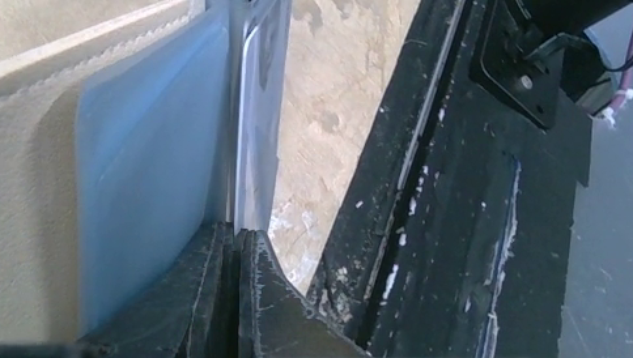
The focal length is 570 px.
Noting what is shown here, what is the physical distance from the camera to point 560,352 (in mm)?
318

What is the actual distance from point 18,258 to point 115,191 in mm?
18

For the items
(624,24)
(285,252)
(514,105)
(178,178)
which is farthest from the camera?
(624,24)

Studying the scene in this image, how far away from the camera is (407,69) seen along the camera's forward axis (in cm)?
33.9

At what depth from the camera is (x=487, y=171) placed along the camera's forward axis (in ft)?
1.120

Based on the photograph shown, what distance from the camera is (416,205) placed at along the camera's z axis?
11.78 inches

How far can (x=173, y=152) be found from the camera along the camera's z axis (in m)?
0.102

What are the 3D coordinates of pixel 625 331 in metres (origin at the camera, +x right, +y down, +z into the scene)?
(0.183, 0.090, 0.359)

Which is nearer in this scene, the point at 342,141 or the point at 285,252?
the point at 285,252

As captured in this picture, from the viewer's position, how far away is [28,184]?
7.1 cm

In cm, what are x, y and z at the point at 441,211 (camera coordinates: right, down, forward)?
(6.5, 1.7, 30.9)

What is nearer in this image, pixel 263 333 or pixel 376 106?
pixel 263 333

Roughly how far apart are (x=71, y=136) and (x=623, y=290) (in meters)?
0.380

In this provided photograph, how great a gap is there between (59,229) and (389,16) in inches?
11.79

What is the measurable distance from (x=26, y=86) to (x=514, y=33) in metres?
0.383

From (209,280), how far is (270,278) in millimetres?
11

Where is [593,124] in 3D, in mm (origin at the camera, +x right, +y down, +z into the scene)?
(199, -40, 426)

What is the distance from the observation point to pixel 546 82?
1.305 ft

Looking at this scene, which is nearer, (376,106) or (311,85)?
(311,85)

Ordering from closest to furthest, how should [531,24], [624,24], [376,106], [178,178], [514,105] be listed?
1. [178,178]
2. [376,106]
3. [514,105]
4. [531,24]
5. [624,24]

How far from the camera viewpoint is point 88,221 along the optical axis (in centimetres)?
8.0

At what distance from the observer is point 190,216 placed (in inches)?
4.65
